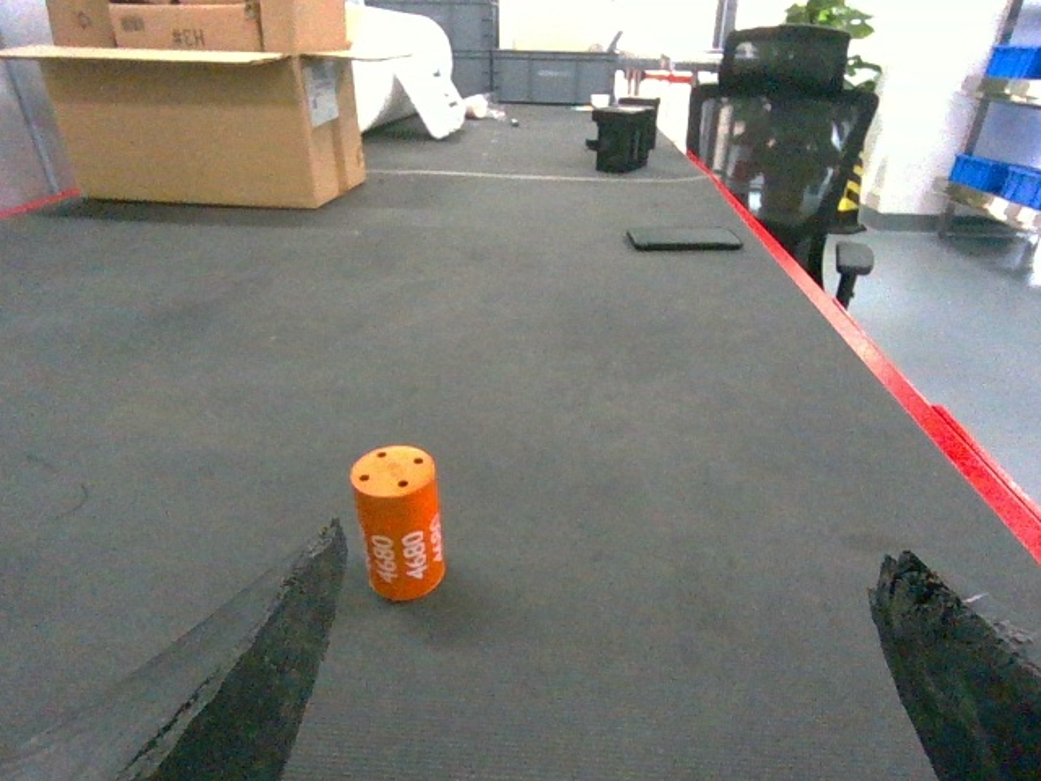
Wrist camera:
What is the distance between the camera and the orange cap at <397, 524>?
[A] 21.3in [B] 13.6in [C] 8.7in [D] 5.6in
B
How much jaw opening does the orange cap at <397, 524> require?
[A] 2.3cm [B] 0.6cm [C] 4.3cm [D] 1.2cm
C
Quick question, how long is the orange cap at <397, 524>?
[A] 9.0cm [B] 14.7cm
A
